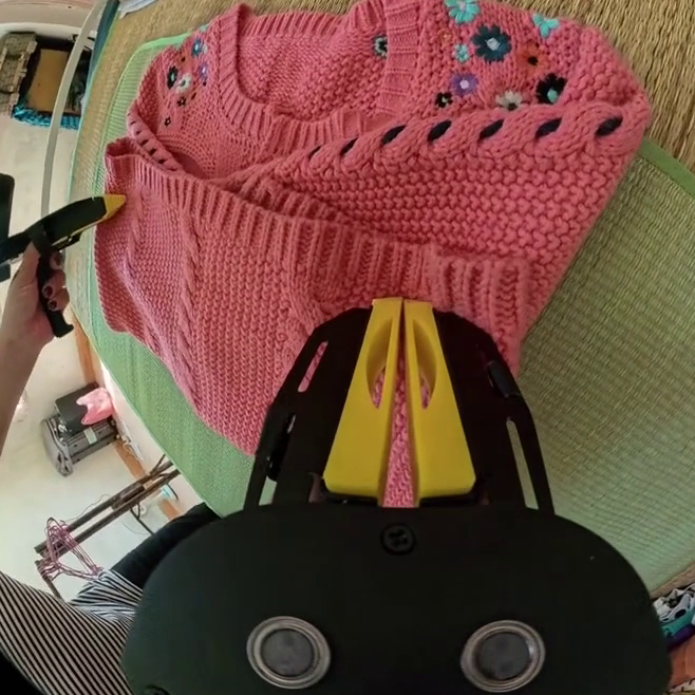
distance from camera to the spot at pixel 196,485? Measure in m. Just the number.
0.480

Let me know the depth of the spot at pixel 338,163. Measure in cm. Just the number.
13.6

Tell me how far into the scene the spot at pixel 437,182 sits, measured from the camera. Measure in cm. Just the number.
12.0

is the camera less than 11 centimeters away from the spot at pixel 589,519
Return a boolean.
false

